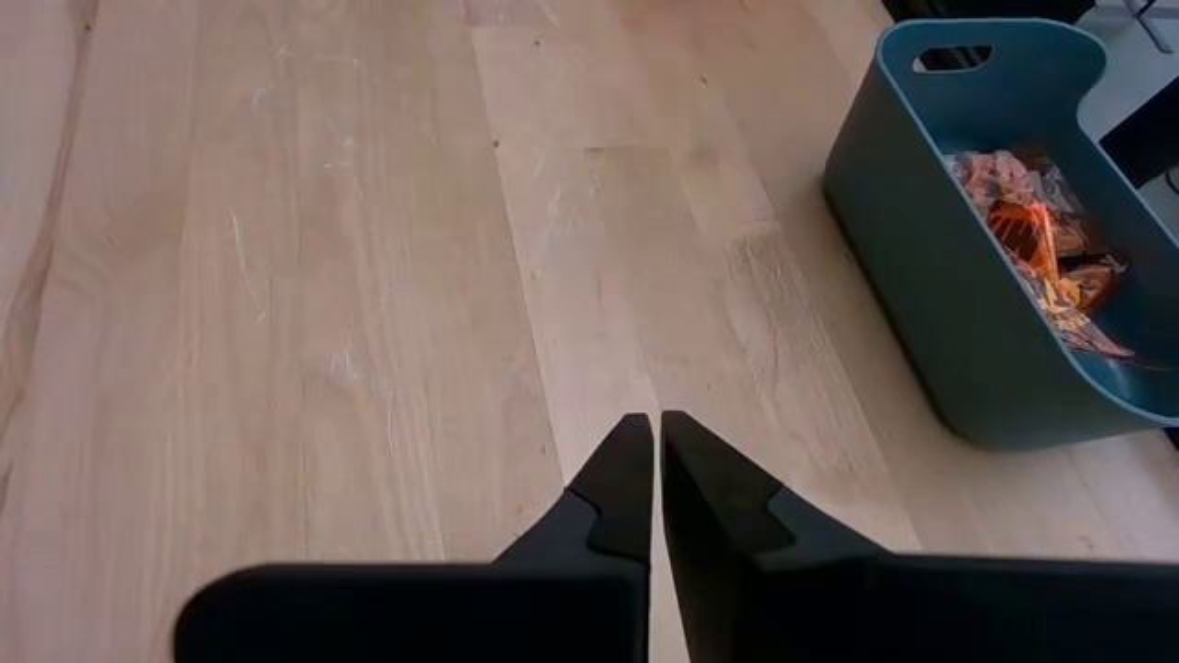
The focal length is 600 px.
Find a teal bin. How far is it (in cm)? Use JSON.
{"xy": [1028, 395], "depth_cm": 22.2}
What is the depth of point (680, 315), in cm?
27.8
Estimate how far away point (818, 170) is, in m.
0.339
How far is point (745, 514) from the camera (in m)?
0.068
